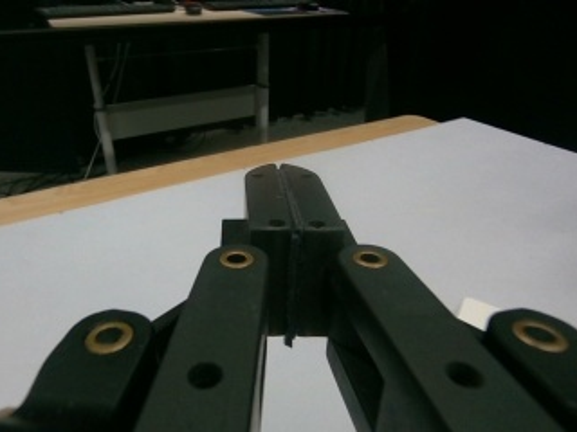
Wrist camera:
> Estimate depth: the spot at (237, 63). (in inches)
84.8 in
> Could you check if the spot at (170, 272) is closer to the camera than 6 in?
nope
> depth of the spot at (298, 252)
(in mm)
87 mm
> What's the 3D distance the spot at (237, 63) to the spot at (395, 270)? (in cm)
226.7 cm
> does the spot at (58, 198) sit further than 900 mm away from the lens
nope
